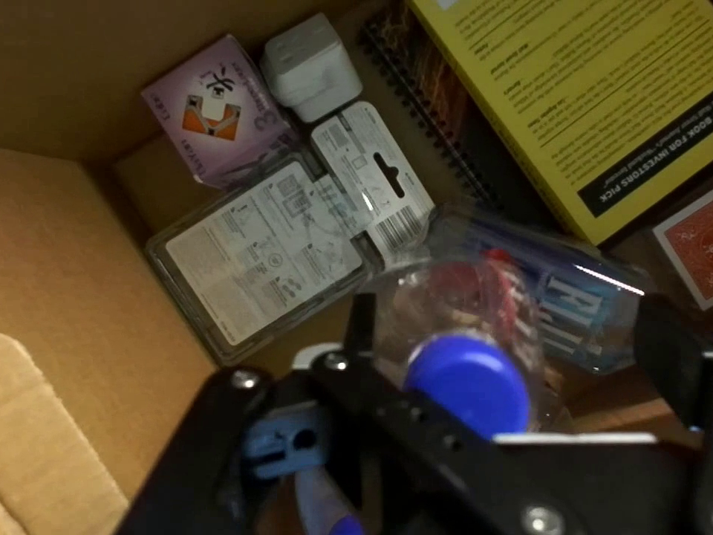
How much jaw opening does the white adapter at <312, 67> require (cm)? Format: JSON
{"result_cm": 5.0}
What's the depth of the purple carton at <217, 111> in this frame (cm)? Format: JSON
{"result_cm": 31.0}
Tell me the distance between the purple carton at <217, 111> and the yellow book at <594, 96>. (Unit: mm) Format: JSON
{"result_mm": 222}
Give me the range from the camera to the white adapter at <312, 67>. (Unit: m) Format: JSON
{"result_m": 0.313}
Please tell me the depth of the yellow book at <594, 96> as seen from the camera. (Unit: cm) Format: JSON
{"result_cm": 32.9}
